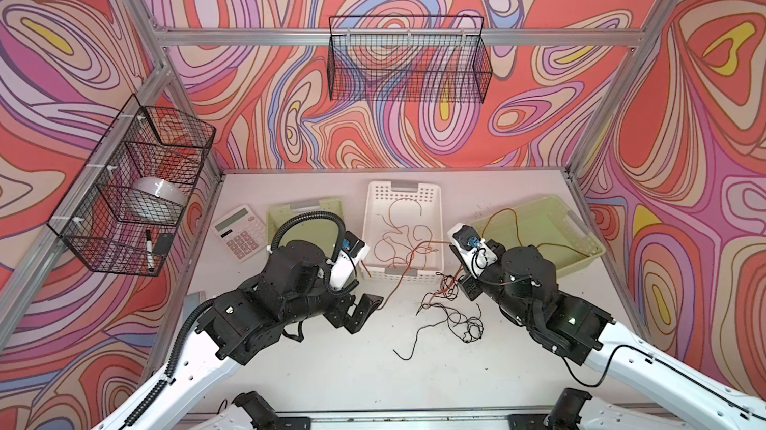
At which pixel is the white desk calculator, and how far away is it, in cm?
(241, 229), 105.1 cm
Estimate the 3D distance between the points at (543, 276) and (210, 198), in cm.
105.7
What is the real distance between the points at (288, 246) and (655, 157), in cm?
91.1
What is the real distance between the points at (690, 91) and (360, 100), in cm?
79.4
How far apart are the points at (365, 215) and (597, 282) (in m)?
0.64
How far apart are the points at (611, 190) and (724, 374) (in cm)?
52.6
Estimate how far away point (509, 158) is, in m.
1.27
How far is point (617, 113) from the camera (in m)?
1.07
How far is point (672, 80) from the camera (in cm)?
86.8
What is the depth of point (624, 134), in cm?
106.0
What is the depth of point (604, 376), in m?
0.44
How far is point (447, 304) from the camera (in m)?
0.91
